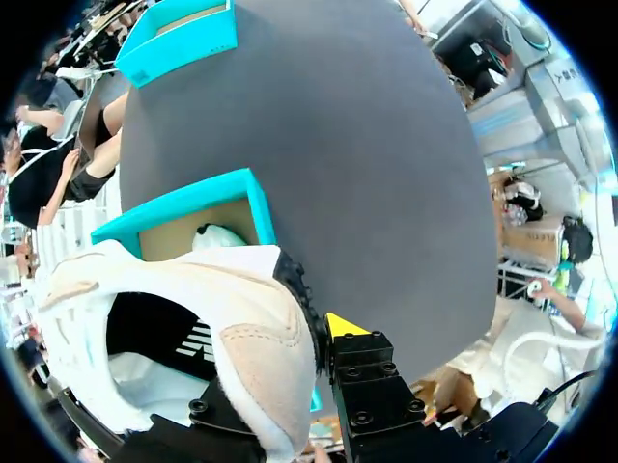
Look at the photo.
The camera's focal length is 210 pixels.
is the surface at (224, 238) closer than 7 in to the camera Answer: no
How far are the surface at (299, 115) and the surface at (406, 254) from each other? Answer: 14.1 in
Tell me the distance from the viewpoint to the surface at (406, 254). Answer: 15.5 in
how far behind the surface at (198, 197), depth-wise, is the surface at (394, 84)? Answer: 5.1 in
The surface at (299, 115) or the surface at (441, 299): which one is farther away from the camera? Answer: the surface at (441, 299)
How long would a straight line from the surface at (224, 238) to the surface at (198, 197) be? Answer: 3.0 in
Tell me how far into the scene the surface at (239, 155) sits, measured from the camera. Answer: 13.6 in
